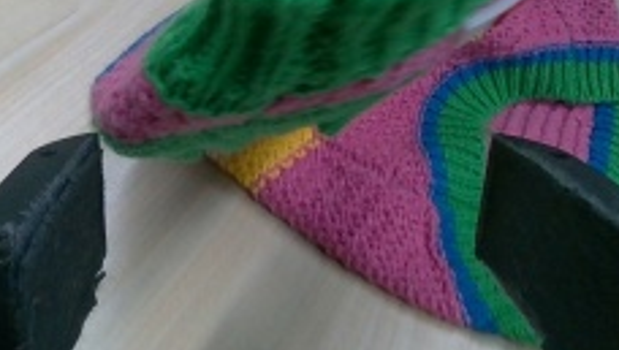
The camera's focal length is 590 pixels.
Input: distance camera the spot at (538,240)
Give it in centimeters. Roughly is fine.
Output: 9
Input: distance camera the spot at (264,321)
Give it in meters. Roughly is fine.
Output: 0.16
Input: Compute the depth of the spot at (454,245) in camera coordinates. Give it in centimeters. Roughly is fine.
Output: 18
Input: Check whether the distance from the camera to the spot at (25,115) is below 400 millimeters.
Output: Yep
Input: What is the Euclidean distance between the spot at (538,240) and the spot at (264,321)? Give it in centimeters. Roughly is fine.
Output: 8
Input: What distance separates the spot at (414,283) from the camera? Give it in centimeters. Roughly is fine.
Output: 17
